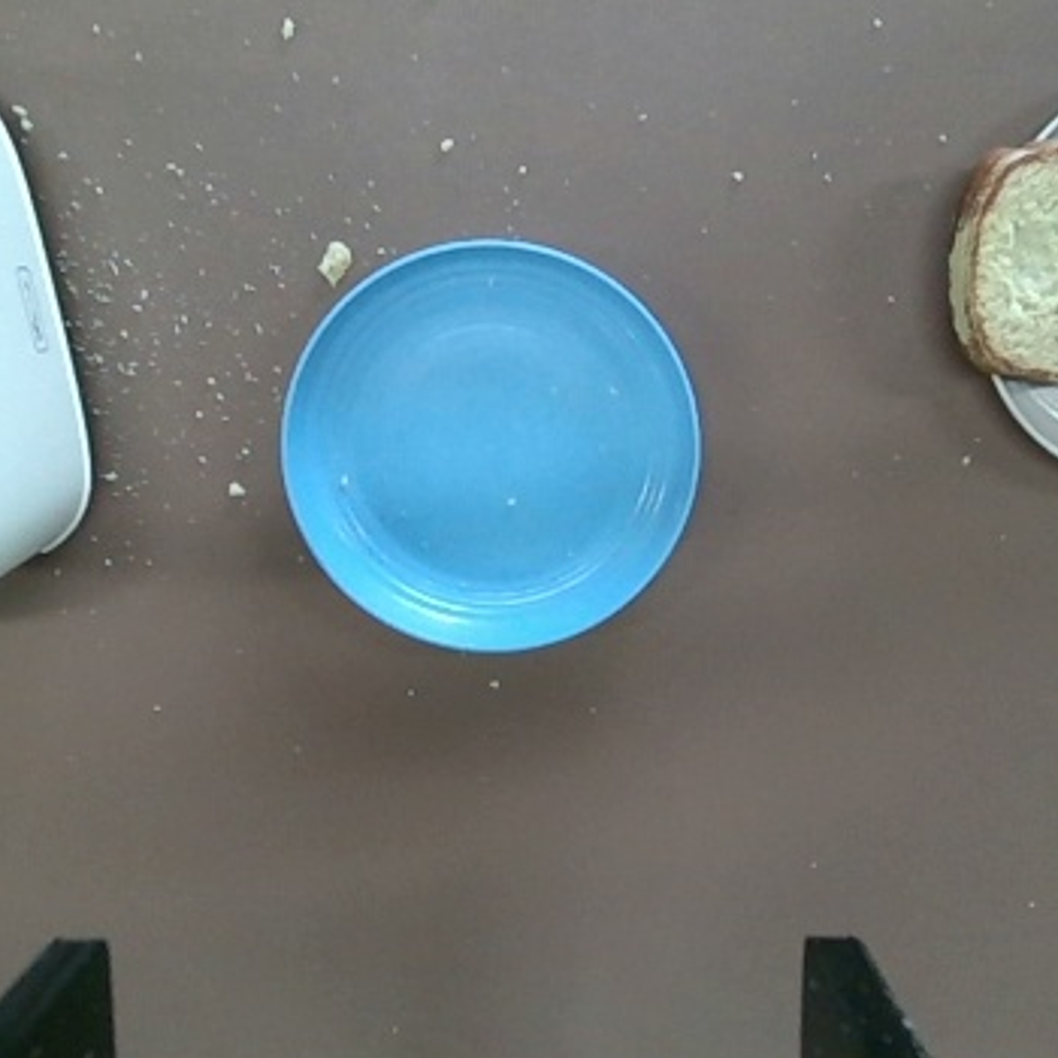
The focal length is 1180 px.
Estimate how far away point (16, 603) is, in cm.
59.4
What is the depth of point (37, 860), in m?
0.631
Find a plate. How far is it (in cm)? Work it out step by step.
Position in the image: (488, 409)
Edge pixels: (282, 445), (699, 445)
Size in pixels = 699 - 282 = 417 px
Actual size ~ 19.8 cm
Distance = focal length * actual size / size in pixels = 1180 * 19.8 / 417 = 56.0 cm
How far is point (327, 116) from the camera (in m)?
0.540
